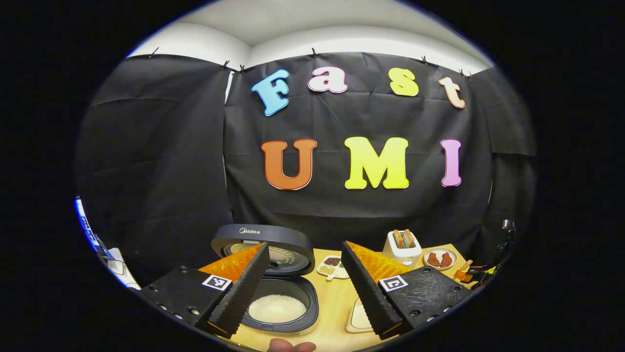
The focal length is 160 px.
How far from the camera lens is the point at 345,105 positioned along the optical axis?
742 mm

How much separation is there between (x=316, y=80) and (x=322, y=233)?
3.223 feet

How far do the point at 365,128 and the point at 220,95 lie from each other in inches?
36.48

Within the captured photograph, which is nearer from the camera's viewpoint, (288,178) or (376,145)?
(376,145)

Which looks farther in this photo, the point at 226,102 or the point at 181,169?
the point at 226,102

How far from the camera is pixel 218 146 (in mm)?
813

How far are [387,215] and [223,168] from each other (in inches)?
39.64

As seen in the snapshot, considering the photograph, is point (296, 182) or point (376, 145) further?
point (296, 182)

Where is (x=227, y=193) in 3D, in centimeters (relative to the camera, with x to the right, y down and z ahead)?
(-54.1, 11.2, 90.2)

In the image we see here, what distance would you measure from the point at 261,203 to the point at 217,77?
0.995 metres

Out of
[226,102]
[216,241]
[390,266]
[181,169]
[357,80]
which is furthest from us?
[226,102]

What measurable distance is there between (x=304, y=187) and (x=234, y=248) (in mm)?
579

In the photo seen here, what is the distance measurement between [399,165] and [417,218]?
1.147ft

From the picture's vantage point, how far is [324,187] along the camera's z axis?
80.8 cm

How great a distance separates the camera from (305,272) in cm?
32.7

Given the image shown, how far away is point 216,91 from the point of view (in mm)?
715

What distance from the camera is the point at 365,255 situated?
4.25 inches

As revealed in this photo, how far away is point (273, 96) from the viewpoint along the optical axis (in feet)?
2.659

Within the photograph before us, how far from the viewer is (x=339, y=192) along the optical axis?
2.601 ft

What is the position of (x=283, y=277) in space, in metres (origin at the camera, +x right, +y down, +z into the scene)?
(-0.077, 0.317, 0.348)

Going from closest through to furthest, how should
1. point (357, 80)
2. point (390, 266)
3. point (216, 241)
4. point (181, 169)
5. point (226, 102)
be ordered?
point (390, 266) → point (216, 241) → point (181, 169) → point (357, 80) → point (226, 102)

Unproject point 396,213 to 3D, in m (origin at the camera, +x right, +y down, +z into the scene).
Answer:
(0.451, 0.214, 0.725)

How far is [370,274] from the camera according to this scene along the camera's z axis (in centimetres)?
7.9
